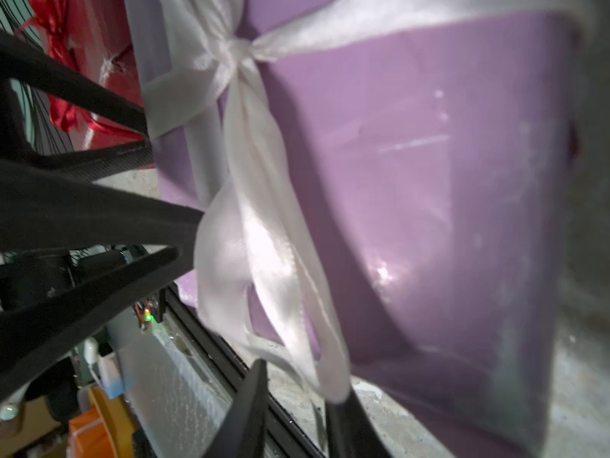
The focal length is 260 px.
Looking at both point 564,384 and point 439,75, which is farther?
point 564,384

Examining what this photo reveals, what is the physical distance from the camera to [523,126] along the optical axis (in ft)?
0.139

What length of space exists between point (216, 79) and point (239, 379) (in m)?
0.254

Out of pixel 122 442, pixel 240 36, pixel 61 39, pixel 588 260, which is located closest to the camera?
pixel 240 36

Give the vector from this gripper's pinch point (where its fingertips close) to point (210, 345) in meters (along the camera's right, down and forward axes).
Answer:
(-0.098, 0.069, 0.181)

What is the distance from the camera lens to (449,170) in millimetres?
45

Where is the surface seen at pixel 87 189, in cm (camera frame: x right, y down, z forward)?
(-5.2, -0.9, 5.9)

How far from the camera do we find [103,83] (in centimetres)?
14.6

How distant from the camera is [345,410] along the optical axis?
0.071m

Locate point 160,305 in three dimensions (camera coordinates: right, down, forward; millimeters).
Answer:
(-193, 95, 331)

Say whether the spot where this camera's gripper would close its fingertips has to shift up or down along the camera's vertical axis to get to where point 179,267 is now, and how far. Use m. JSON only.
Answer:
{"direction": "up", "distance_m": 0.037}

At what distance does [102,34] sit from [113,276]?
137mm

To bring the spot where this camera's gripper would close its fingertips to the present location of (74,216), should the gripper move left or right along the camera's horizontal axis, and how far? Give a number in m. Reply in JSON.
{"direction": "left", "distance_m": 0.047}

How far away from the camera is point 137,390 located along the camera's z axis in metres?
0.522

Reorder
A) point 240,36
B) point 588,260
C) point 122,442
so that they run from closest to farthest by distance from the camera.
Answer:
point 240,36
point 588,260
point 122,442

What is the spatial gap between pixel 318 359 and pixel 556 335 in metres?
0.098

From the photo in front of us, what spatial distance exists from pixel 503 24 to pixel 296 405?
0.774 feet

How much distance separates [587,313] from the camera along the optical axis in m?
0.097

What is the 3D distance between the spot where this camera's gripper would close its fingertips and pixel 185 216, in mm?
65

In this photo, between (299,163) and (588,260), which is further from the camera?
(588,260)

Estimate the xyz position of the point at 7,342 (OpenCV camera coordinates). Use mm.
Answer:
(-75, 27, 60)

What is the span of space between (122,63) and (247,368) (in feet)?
0.783

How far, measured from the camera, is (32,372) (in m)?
0.063

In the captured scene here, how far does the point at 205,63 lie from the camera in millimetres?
77

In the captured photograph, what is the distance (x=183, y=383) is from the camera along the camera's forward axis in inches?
13.57

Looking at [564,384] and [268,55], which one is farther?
[564,384]
